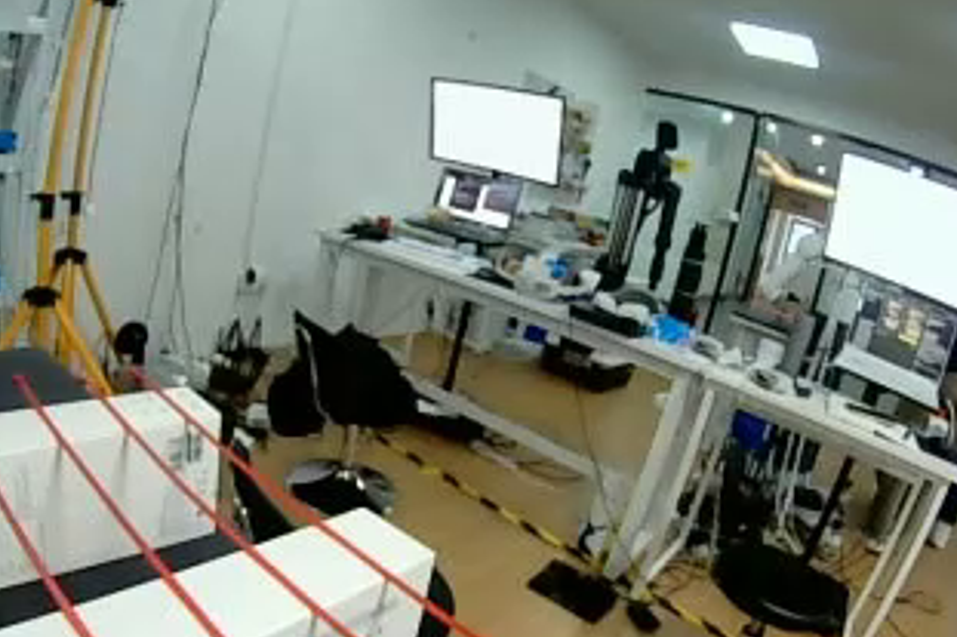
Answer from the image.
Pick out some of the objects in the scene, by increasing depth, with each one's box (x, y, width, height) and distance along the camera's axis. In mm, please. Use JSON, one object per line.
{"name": "black office chair", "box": [271, 314, 144, 200], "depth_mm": 1891}
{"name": "computer monitor", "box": [431, 77, 135, 111], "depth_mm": 2421}

